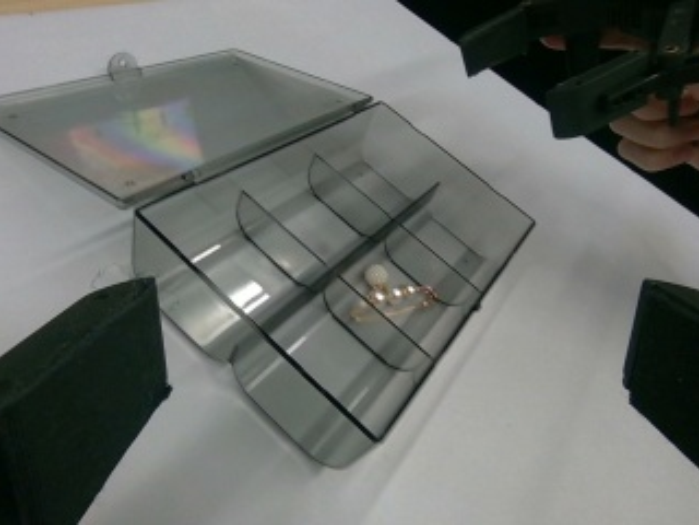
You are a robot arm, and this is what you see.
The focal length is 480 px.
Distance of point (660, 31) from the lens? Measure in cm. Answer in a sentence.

From where the picture was taken, point (660, 31) is about 20.1 centimeters away.

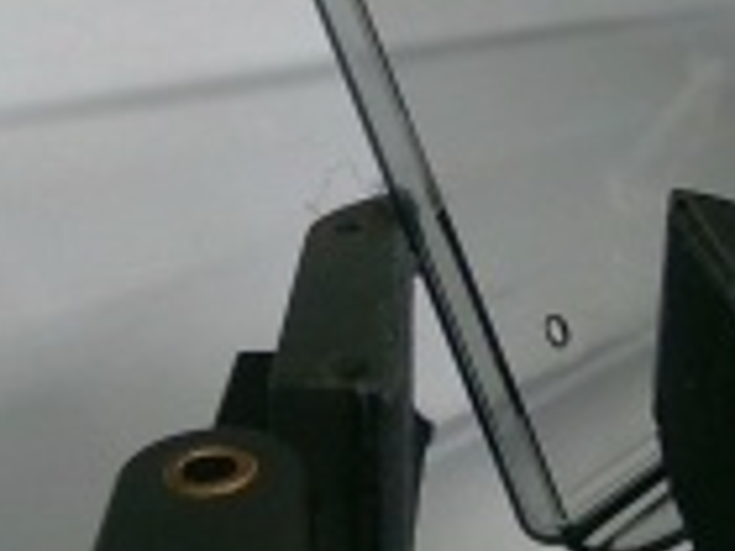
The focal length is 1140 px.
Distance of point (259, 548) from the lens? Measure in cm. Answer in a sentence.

From where the picture was taken, point (259, 548) is about 6.5 centimeters away.

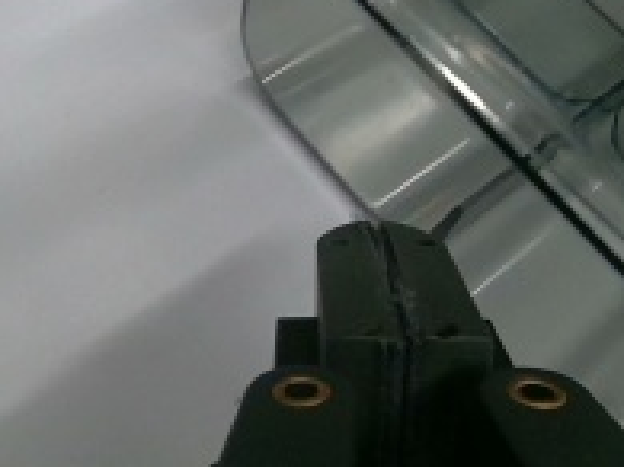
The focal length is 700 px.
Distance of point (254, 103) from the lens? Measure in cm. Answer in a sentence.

From where the picture was taken, point (254, 103) is about 15.5 centimeters away.

